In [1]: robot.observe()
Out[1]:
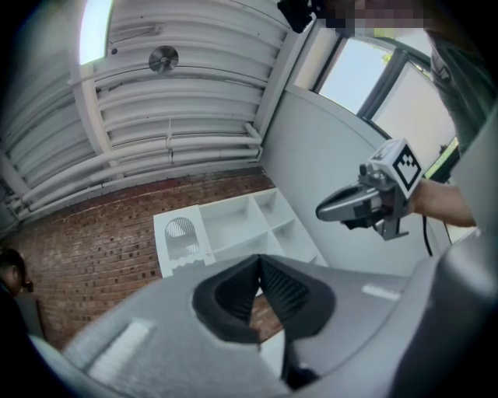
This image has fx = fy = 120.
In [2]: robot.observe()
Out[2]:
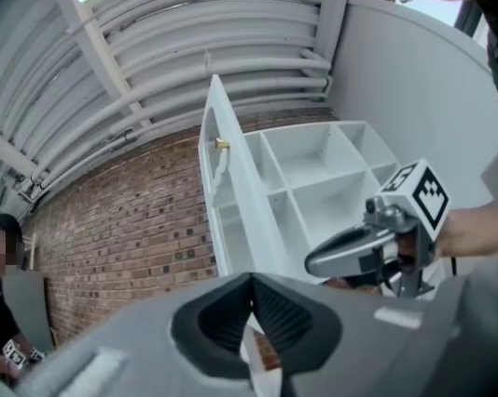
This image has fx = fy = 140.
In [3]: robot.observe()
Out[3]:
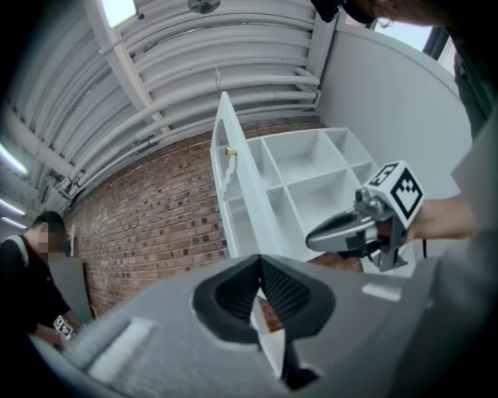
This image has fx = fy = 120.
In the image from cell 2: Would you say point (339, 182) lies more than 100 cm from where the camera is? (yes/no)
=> no
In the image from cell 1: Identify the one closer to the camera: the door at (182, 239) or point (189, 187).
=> the door at (182, 239)
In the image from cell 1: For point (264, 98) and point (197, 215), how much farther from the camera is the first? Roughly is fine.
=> roughly 44 cm
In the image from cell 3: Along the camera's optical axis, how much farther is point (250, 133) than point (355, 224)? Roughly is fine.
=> roughly 94 cm
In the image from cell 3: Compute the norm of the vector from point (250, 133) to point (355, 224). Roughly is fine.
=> roughly 117 cm
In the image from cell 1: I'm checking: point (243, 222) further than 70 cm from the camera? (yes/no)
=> yes
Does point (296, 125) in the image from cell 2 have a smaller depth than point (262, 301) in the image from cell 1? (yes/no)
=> yes
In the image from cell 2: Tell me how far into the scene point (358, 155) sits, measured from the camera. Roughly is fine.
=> roughly 56 cm
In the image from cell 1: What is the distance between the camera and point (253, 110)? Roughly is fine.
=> roughly 131 cm
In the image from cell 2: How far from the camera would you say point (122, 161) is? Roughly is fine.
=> roughly 101 cm
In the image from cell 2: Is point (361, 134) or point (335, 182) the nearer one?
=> point (335, 182)
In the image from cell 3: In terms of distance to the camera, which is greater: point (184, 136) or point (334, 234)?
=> point (184, 136)
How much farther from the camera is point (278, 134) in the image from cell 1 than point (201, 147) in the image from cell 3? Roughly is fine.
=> 31 cm
